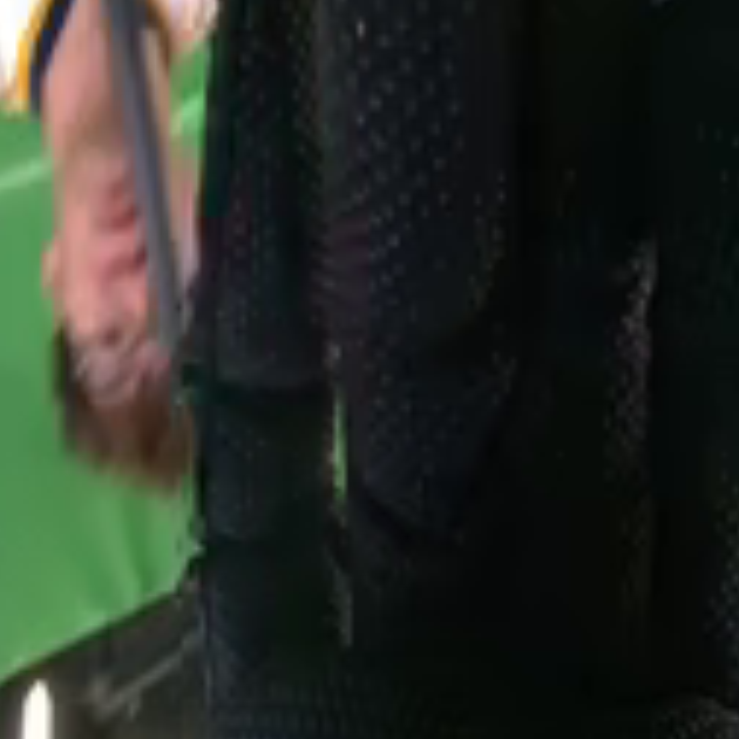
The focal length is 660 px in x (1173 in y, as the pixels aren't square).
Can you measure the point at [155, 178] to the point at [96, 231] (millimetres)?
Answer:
~290 millimetres
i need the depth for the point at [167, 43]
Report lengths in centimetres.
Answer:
Approximately 72.5 centimetres.
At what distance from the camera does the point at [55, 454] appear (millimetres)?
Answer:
I'd say 1327 millimetres.
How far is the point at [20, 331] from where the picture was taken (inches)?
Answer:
Estimated at 49.1 inches.
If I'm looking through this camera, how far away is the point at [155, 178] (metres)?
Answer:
The depth is 0.402 metres.
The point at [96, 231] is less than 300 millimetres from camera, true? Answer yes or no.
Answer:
no
